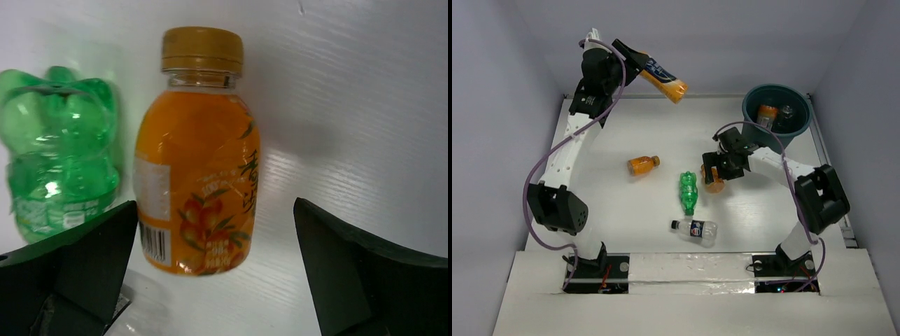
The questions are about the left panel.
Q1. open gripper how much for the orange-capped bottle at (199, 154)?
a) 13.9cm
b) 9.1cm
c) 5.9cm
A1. c)

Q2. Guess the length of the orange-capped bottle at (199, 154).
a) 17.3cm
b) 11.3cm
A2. b)

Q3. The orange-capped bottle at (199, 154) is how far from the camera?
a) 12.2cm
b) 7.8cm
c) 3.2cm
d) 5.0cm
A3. a)

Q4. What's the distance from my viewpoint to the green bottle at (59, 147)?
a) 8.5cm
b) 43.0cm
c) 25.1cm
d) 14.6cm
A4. d)

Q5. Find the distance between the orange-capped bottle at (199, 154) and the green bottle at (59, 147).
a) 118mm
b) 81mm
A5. b)

